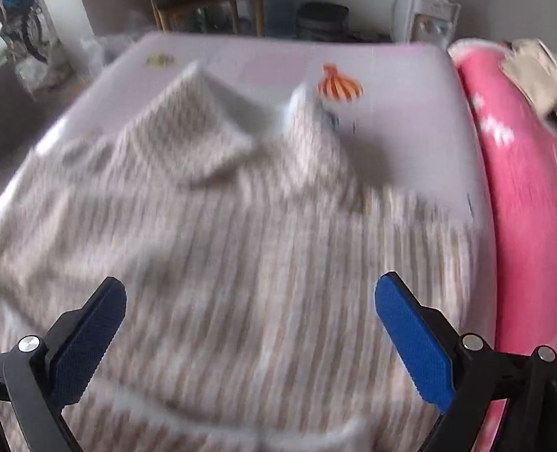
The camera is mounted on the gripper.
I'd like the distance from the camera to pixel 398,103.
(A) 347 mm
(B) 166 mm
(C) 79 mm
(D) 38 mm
A

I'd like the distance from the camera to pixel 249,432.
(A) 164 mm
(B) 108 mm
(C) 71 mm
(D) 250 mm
A

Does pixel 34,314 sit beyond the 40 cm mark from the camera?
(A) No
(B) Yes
A

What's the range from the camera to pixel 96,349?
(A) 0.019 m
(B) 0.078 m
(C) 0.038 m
B

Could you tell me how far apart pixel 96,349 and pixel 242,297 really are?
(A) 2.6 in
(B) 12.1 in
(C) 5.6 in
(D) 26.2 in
C

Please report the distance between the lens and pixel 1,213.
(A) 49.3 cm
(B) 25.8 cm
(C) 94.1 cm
B

